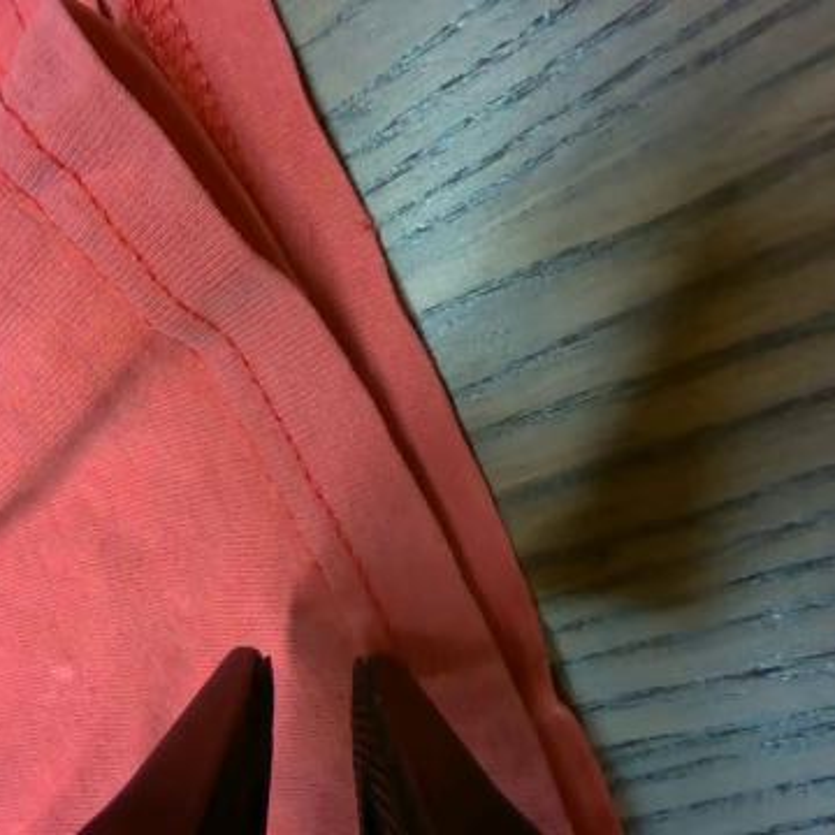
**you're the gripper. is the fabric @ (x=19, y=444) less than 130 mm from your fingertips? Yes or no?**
Yes

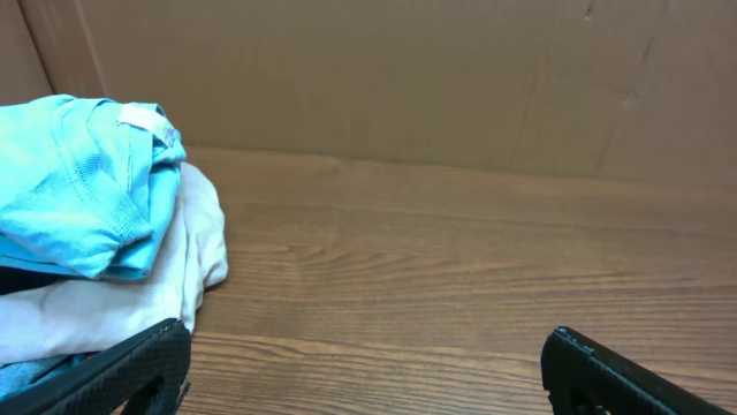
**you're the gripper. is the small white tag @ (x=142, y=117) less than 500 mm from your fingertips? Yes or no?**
Yes

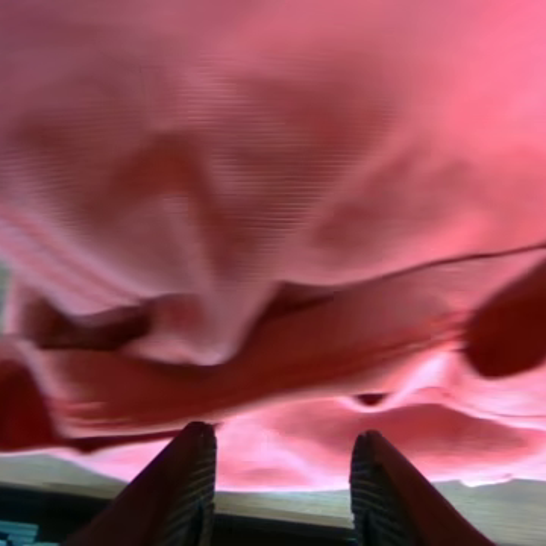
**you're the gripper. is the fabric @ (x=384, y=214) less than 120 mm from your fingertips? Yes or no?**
Yes

